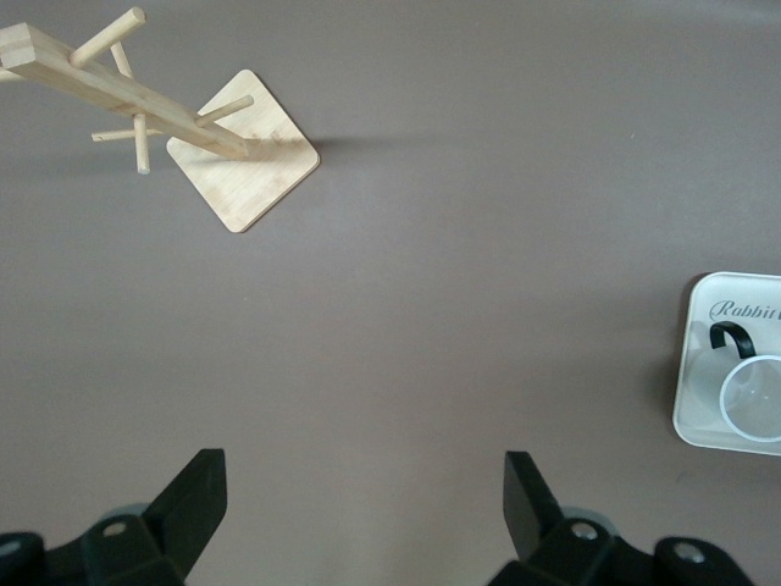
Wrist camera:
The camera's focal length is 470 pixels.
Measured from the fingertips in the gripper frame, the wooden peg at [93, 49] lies 200 mm to the left, 221 mm up and 182 mm forward.
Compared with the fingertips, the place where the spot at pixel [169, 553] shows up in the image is lower.
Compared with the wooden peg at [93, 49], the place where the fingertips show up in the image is lower.
